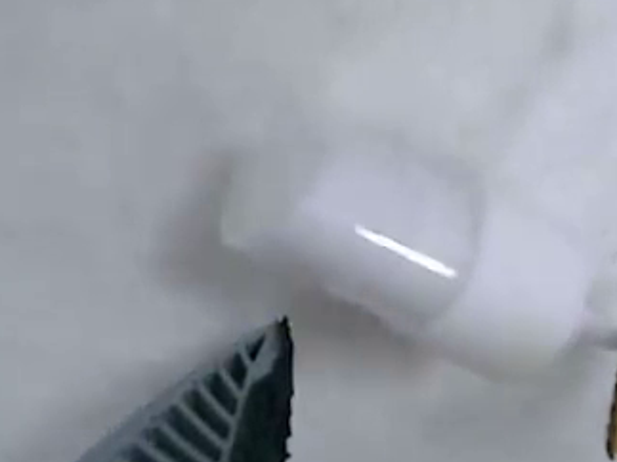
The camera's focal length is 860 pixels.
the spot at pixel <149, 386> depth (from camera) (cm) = 12.6
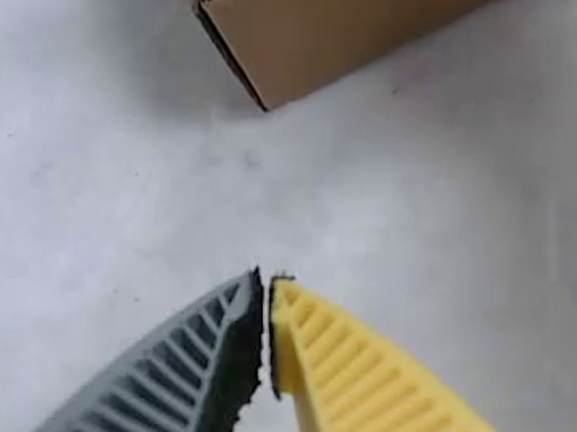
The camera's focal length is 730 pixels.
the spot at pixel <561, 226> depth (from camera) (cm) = 17.0
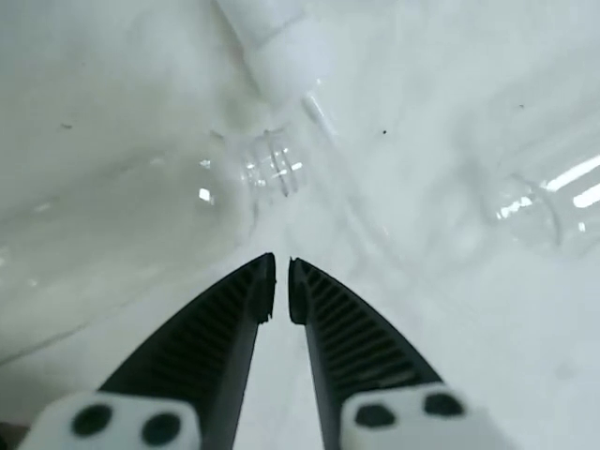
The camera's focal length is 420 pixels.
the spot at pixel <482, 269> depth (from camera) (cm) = 17.2
